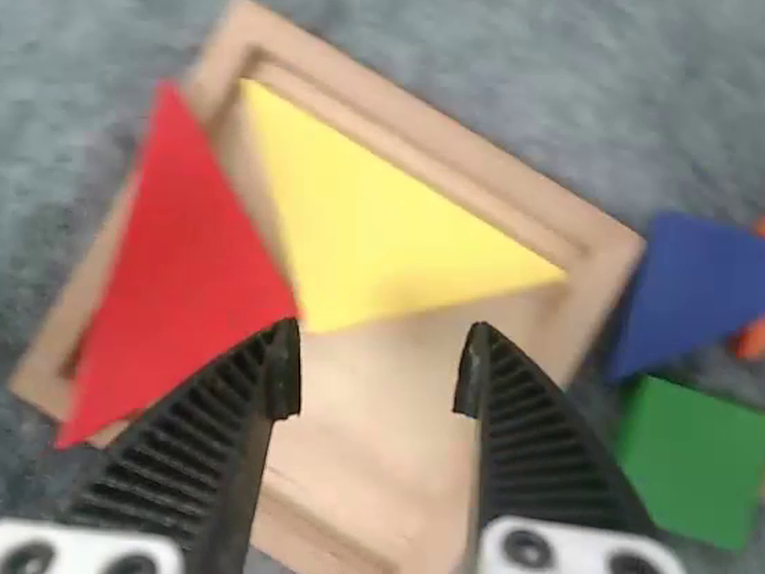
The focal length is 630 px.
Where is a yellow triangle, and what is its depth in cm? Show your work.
Pixel: (371, 235)
Opposite edges: (311, 331), (407, 174)
Apparent size = √((407 - 311)² + (331 - 174)²) = 184 px
Actual size ≈ 5.0 cm
Distance = focal length × actual size / apparent size = 630 × 5.0 / 184 = 17.1 cm
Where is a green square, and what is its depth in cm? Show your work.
Pixel: (696, 455)
Opposite edges: (617, 439), (761, 486)
Apparent size = √((761 - 617)² + (486 - 439)²) = 151 px
Actual size ≈ 3.8 cm
Distance = focal length × actual size / apparent size = 630 × 3.8 / 151 = 15.9 cm
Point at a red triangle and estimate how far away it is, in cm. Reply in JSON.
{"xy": [177, 275], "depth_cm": 17.2}
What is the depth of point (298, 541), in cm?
16.7
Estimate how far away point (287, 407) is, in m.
0.117
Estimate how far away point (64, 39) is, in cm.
18.6
